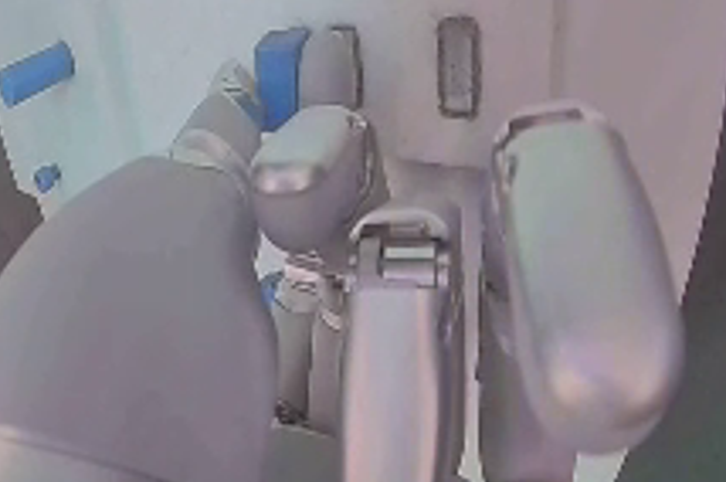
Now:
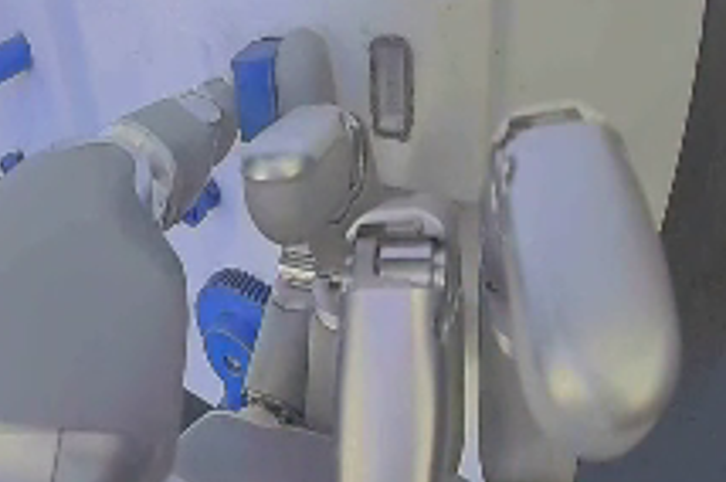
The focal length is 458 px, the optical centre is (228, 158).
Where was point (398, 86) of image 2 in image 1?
[465, 66]
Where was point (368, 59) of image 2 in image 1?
[435, 40]
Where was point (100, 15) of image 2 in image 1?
[148, 19]
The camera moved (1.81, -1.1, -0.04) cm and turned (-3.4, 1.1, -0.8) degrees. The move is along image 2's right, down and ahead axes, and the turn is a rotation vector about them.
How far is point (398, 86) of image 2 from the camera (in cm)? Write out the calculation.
Match in image 1: (465, 66)
Lens distortion: too large to triangulate
Depth by eye ~ 11.7 cm
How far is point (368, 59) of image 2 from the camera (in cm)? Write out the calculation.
Match in image 1: (435, 40)
Lens distortion: too large to triangulate
Depth by eye ~ 11.9 cm
